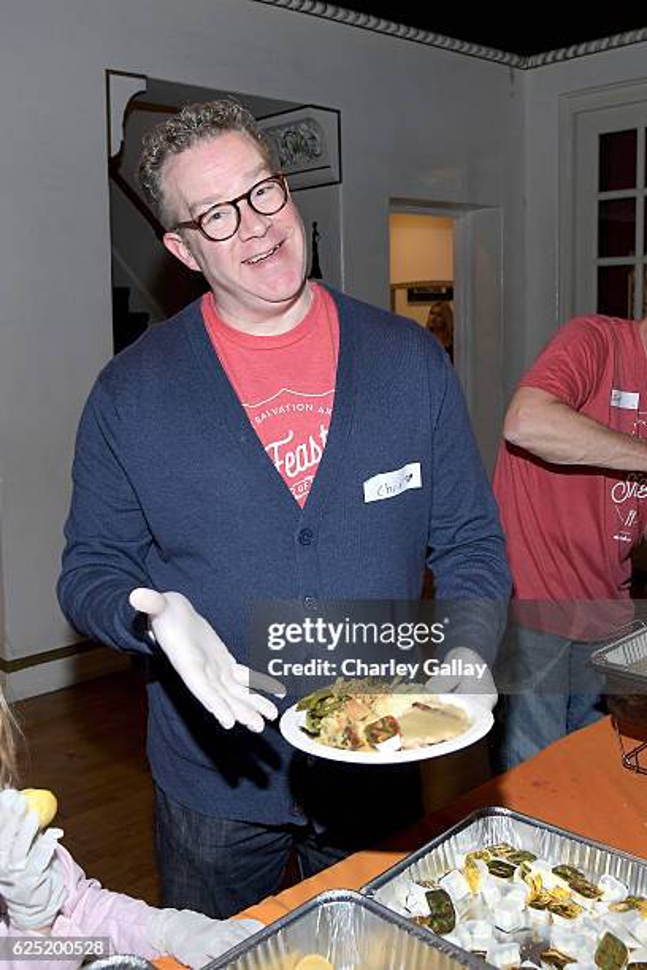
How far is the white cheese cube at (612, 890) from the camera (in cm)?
116.4
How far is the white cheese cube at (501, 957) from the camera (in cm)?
107.2
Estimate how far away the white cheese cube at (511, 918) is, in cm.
112.7
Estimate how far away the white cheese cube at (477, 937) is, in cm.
110.0
